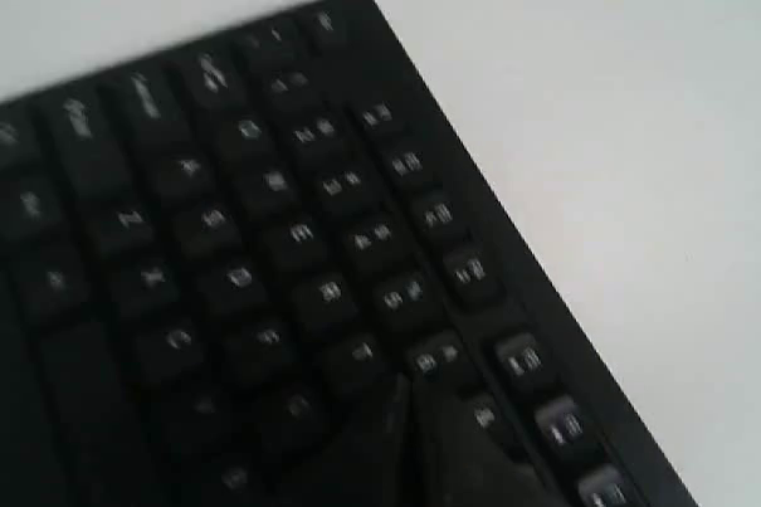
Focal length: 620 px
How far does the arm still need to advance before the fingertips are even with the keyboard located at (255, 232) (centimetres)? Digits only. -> 5.8
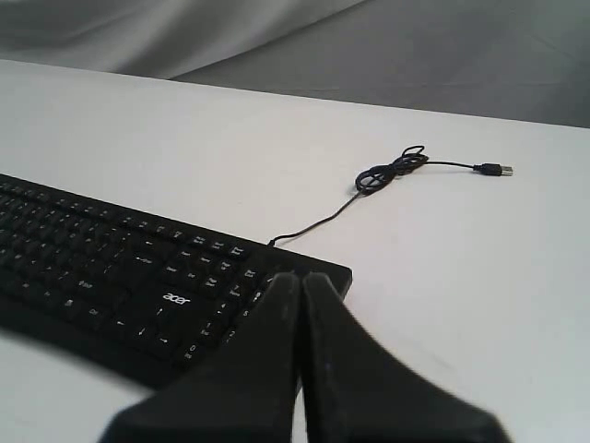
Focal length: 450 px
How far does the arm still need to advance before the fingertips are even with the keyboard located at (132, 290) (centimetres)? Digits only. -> 20.7
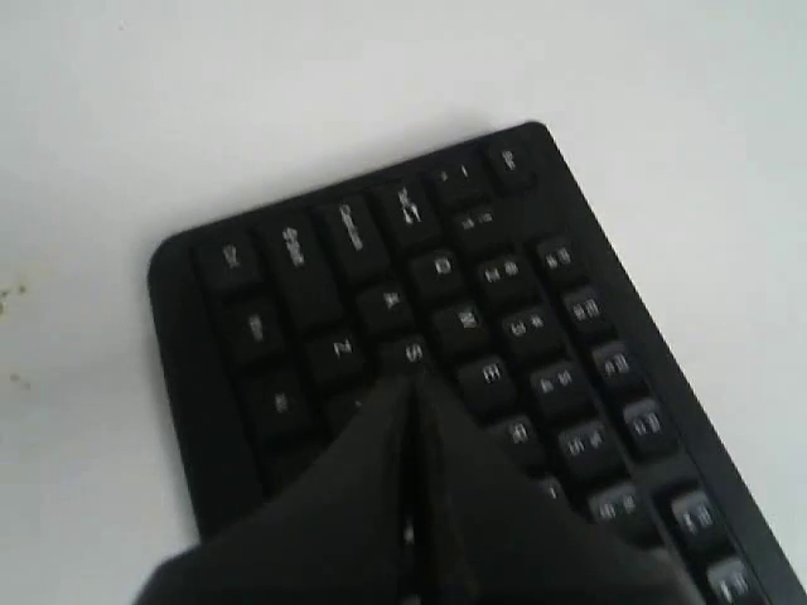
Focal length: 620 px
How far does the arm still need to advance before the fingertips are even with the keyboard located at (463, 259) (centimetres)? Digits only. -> 8.3
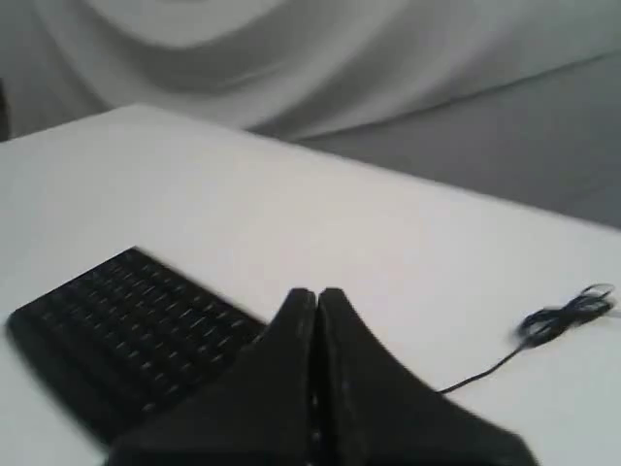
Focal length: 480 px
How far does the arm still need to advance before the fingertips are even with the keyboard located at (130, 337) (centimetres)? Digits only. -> 25.7
